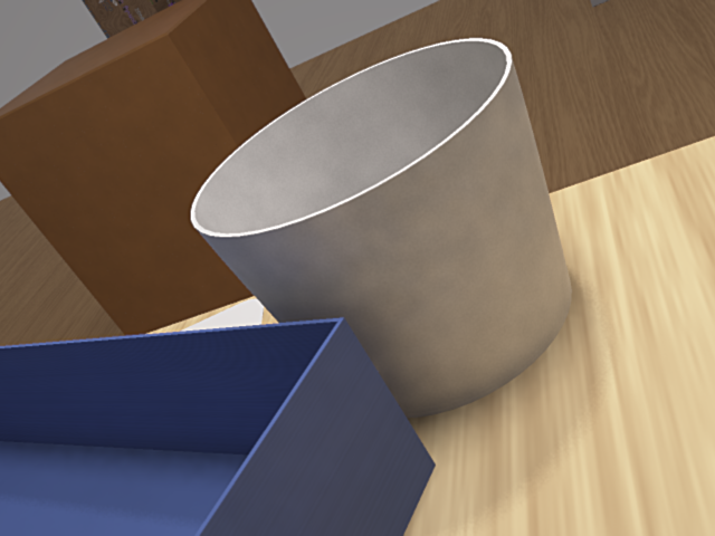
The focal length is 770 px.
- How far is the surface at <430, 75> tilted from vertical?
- around 5°
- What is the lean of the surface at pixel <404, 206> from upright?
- around 5°
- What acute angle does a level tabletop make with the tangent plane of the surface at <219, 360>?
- around 90°
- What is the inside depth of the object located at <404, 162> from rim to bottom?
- around 10.3 centimetres
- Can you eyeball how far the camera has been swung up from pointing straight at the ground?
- around 64°
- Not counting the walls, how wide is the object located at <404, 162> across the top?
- around 13.9 centimetres
